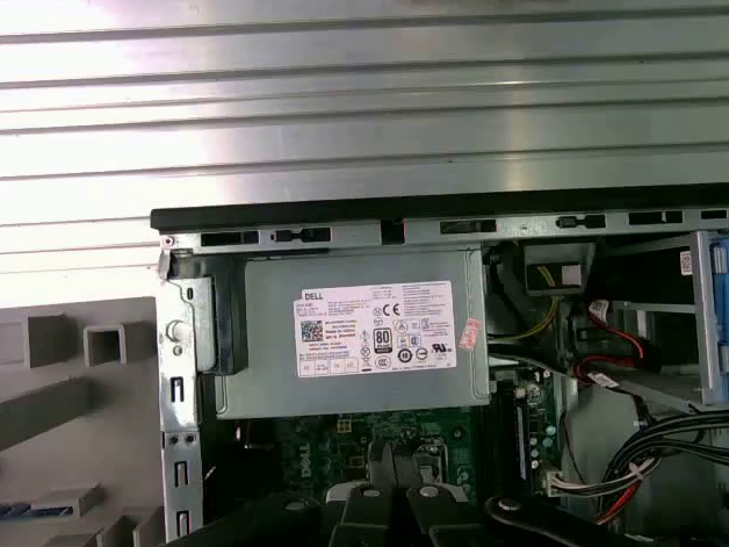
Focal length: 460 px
- Estimate the true distance between pixel (121, 112) and pixel (442, 268).
[a] 180 mm
[b] 556 mm
[c] 316 mm
[d] 979 mm
- c
- Need the closer of pixel (69, 207) and pixel (442, 268) to the camera.
[a] pixel (69, 207)
[b] pixel (442, 268)
- b
- Between pixel (325, 324) and pixel (137, 467), how far is it?
[a] 146 mm
[b] 252 mm
- b
- Range to pixel (325, 324)?
[a] 103 mm
[b] 47 mm
[c] 224 mm
- c
- Along the viewing direction, how far away is pixel (17, 54)?
[a] 791 mm
[b] 382 mm
- b
